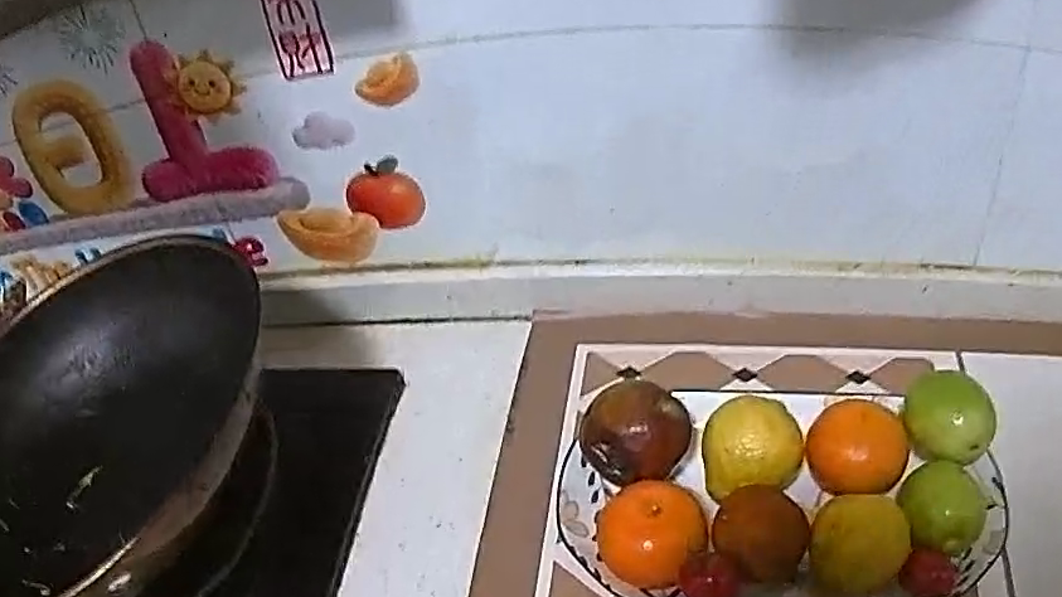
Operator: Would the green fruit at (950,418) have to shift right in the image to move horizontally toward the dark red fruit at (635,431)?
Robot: no
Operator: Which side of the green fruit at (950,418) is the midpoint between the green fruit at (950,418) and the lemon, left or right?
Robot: left
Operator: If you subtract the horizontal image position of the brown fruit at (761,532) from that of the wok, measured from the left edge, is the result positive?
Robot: no
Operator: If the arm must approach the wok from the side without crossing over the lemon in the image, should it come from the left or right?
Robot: left
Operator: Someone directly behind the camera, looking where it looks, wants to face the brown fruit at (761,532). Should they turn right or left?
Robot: right
